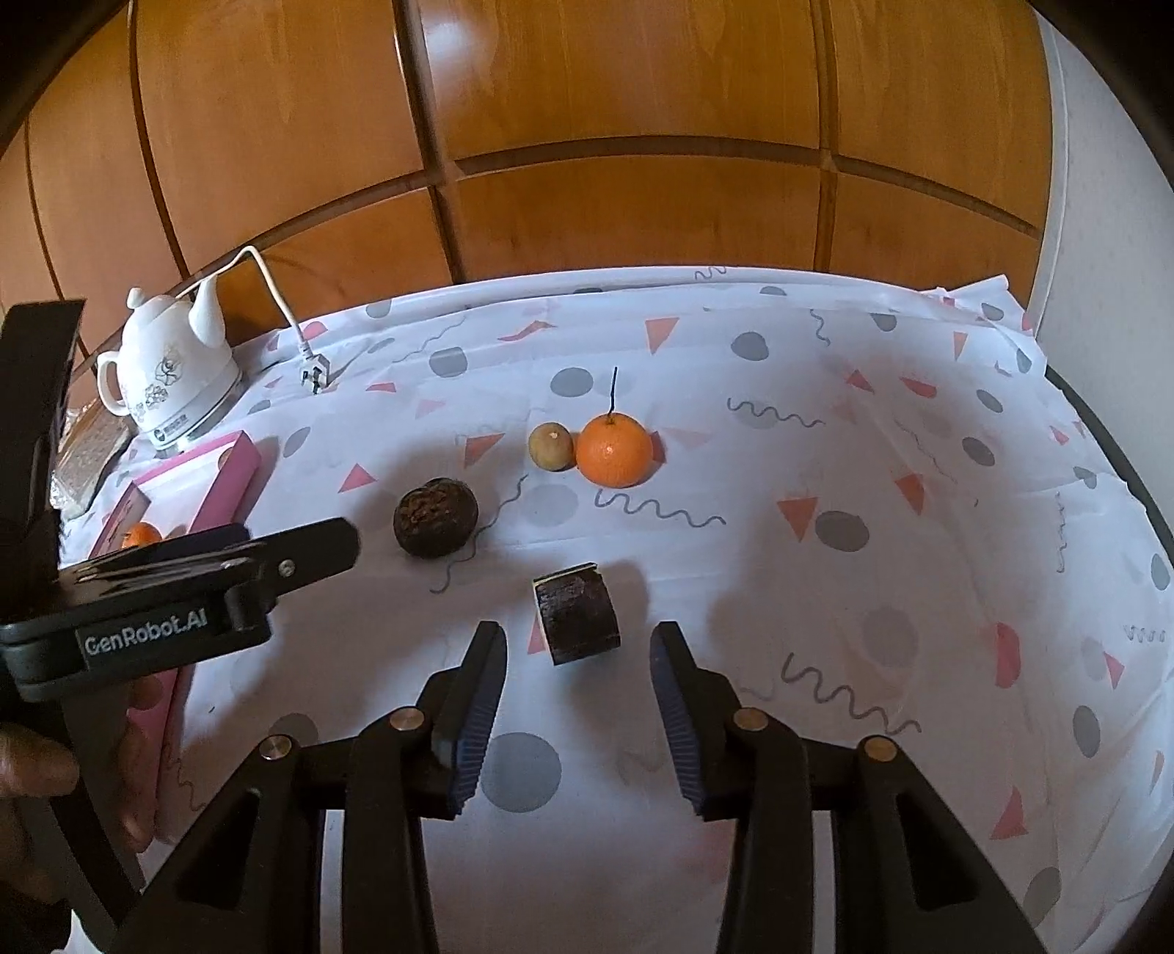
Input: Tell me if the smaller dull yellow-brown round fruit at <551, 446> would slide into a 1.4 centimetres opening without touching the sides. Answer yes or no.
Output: no
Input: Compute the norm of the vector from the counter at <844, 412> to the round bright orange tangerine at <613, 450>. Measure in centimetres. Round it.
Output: 18
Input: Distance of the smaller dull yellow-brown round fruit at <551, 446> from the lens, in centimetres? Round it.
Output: 25
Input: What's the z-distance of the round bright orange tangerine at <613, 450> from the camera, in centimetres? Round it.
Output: 23
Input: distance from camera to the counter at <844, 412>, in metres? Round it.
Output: 0.27
